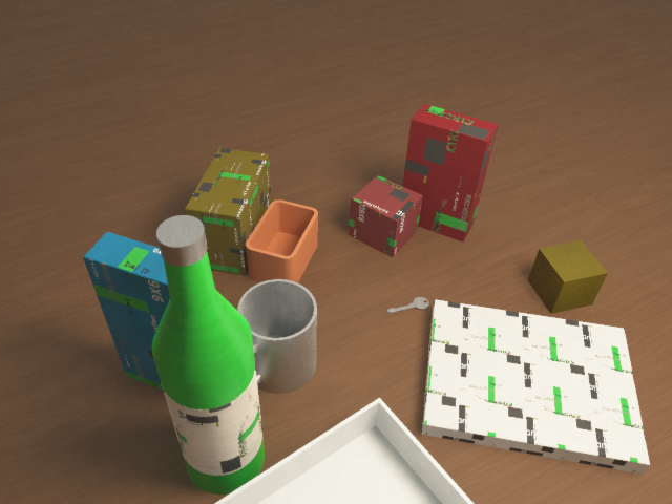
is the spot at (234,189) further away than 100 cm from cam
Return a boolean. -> false
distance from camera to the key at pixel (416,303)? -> around 74.9 cm
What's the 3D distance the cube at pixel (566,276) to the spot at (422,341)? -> around 17.7 cm
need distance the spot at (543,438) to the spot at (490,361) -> around 9.4 cm
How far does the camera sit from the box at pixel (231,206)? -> around 71.8 cm
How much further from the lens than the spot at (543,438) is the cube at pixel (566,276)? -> around 10.5 cm
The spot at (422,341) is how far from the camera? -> around 71.3 cm
